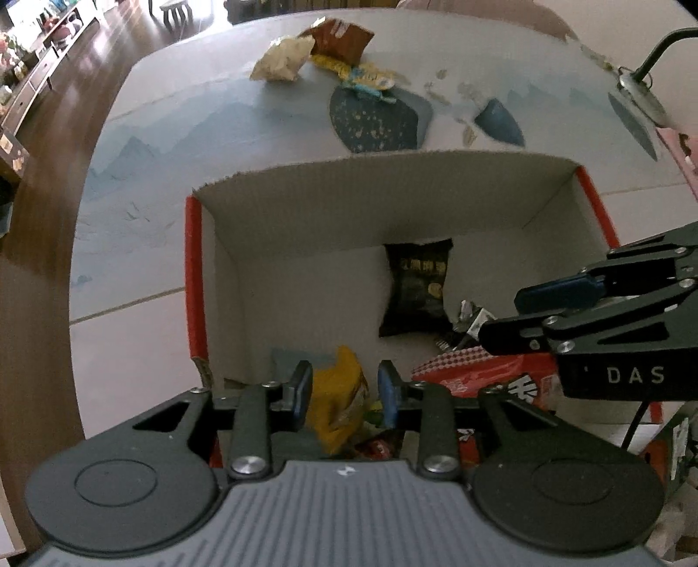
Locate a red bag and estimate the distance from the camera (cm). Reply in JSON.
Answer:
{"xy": [493, 377], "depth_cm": 18.7}

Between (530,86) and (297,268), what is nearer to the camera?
(297,268)

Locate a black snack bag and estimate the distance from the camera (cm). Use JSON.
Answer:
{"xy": [416, 287], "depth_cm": 23.2}

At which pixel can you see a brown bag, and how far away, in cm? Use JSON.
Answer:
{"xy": [343, 39], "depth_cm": 32.7}

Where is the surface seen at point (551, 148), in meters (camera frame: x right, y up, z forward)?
(0.274, 0.188, 0.339)

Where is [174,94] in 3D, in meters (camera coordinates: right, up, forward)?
(-0.231, 0.267, 0.340)

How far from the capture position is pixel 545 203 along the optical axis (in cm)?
24.5

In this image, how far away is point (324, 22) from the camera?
322mm

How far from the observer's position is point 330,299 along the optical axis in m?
0.257

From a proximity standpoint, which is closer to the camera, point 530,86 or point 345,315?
point 345,315

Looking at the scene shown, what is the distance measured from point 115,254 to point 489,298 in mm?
356

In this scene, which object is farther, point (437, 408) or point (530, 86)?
point (530, 86)

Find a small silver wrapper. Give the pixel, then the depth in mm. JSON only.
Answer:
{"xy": [471, 315], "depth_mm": 250}

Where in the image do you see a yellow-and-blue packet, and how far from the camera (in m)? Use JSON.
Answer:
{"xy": [366, 80], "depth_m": 0.338}

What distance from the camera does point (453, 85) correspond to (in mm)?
362

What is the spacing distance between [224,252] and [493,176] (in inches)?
7.85

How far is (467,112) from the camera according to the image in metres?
0.345

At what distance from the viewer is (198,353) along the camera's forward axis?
13.8 centimetres

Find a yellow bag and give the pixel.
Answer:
(338,401)

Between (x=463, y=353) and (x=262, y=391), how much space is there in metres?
0.145

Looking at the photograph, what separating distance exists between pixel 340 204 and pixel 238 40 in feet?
1.364

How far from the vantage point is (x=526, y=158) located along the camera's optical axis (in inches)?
7.45

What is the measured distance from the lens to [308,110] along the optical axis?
0.330 meters
